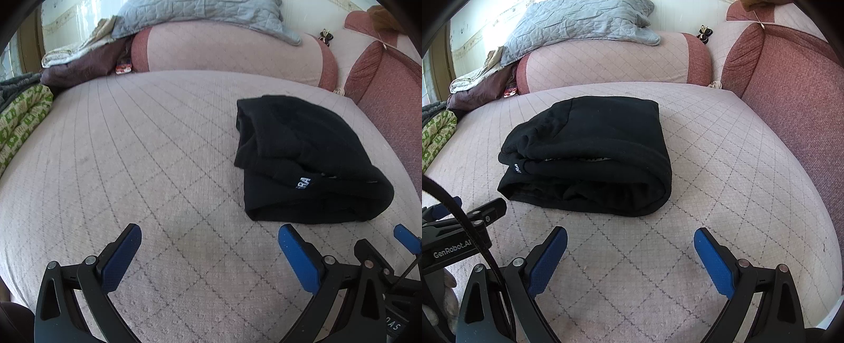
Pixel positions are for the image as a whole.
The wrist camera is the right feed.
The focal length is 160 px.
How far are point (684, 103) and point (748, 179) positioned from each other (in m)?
0.230

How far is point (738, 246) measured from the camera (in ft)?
0.373

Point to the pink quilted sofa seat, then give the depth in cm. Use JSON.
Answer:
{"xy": [724, 171], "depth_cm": 18.1}

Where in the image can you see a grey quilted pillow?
[580,20]

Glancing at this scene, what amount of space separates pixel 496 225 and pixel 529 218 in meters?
0.050

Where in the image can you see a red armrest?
[791, 87]

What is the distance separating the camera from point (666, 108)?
0.295 m

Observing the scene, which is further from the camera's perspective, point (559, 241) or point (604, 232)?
point (604, 232)

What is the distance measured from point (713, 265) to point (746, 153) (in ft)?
0.693

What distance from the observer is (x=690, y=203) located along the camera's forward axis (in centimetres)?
15.1

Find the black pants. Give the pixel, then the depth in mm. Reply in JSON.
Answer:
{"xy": [591, 155], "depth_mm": 118}

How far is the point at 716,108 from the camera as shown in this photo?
12.46 inches

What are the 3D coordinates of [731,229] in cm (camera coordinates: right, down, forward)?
(9.6, 4.4, 12.7)

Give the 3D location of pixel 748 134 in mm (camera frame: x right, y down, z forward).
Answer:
(232, -92, 246)

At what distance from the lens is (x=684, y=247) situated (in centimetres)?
12.1

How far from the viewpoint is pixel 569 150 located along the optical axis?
117mm

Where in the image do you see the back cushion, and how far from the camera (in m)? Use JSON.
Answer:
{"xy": [606, 63], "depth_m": 0.440}

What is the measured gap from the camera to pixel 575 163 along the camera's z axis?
0.390ft

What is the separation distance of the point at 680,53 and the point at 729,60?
19.1 centimetres

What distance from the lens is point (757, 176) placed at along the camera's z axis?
17.4 cm

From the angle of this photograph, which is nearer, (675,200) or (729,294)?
(729,294)

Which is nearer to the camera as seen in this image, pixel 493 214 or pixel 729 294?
pixel 729 294
